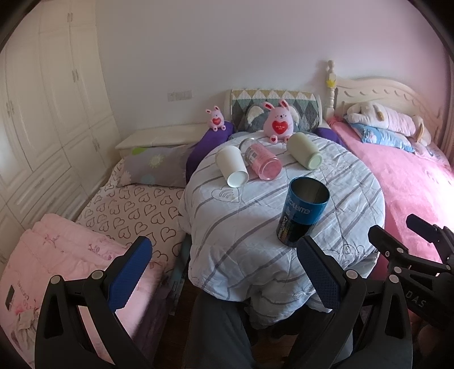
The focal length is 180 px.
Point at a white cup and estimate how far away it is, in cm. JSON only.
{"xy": [231, 166], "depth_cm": 40.8}
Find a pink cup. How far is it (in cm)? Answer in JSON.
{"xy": [262, 161], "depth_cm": 40.8}
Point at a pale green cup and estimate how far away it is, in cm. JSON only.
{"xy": [303, 150], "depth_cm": 44.7}
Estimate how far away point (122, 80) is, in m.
1.404
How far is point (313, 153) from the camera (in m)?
0.423
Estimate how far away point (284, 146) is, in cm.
57.4
